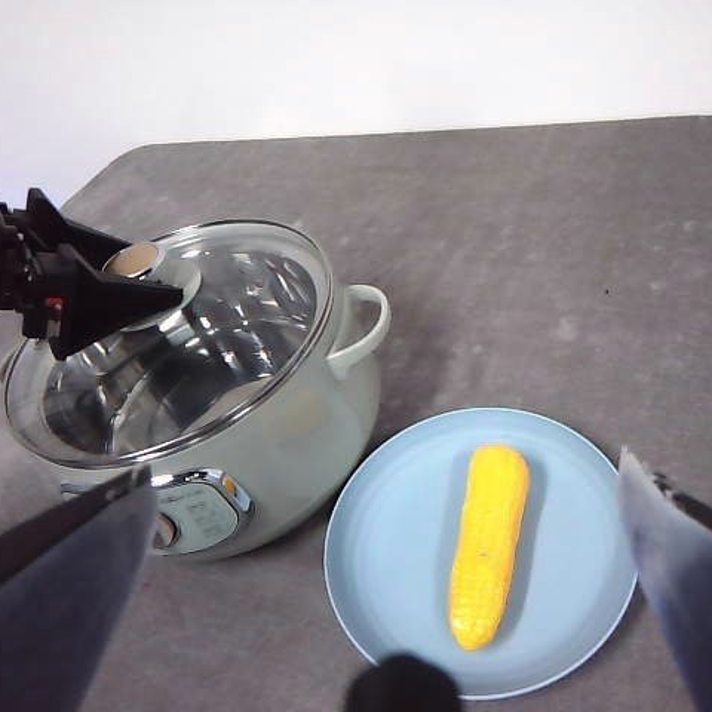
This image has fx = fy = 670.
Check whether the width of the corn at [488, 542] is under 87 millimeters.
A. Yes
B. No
A.

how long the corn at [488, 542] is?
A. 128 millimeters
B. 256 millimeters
A.

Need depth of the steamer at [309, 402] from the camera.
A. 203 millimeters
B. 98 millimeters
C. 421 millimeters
C.

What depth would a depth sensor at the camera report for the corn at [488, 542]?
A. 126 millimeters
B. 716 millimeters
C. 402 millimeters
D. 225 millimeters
C.

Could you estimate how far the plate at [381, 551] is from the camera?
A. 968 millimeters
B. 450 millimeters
B.

